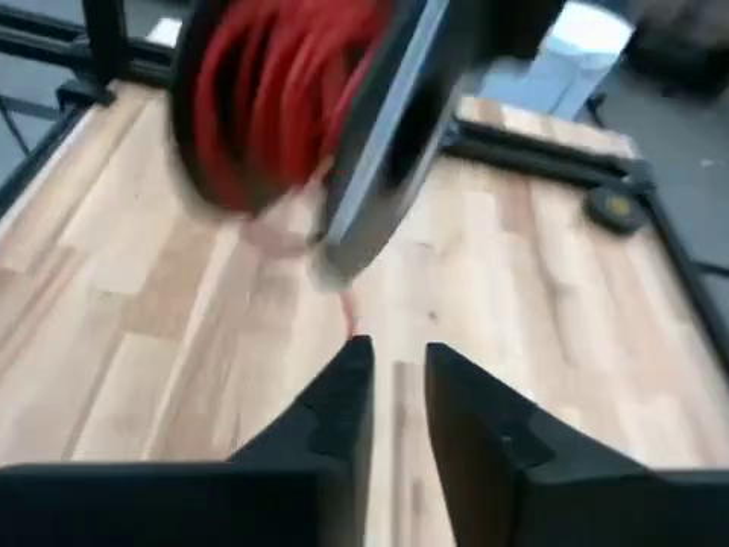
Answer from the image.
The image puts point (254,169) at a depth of 94 mm.
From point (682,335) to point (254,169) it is 589 mm.
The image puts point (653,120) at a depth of 2770 mm.
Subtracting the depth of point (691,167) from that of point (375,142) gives -2431 mm.
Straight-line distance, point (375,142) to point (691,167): 2989 mm.
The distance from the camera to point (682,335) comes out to 543 mm.
